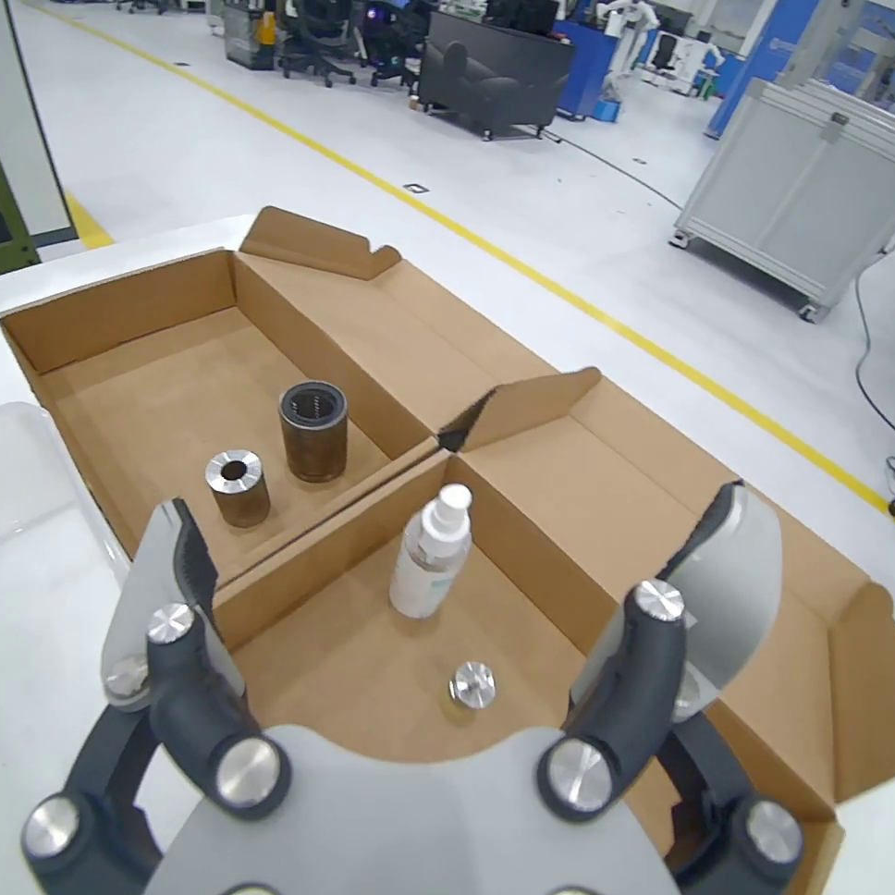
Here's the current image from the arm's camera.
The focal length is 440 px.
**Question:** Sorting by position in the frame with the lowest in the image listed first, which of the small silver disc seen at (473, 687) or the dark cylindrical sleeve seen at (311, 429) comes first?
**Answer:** The small silver disc

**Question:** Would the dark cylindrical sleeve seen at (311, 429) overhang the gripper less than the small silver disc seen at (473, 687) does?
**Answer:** No

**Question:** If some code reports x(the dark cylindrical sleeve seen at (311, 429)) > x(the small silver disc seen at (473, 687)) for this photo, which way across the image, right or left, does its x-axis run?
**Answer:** Left

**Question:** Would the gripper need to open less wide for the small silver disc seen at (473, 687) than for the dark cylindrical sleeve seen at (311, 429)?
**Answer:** Yes

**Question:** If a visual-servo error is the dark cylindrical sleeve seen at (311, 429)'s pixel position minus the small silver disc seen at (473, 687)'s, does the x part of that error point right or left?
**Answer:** Left

